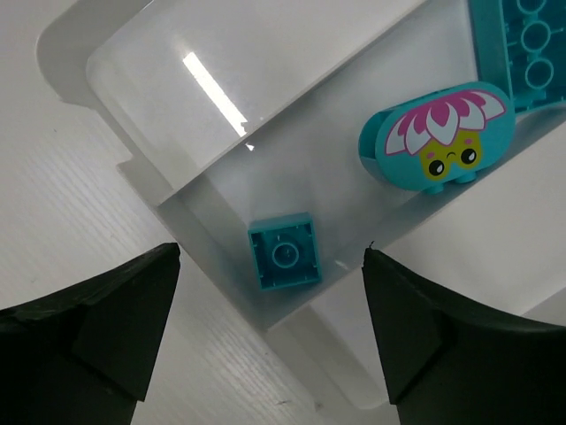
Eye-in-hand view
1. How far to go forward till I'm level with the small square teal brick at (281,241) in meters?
0.016 m
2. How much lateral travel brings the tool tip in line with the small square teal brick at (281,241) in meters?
right 0.005 m
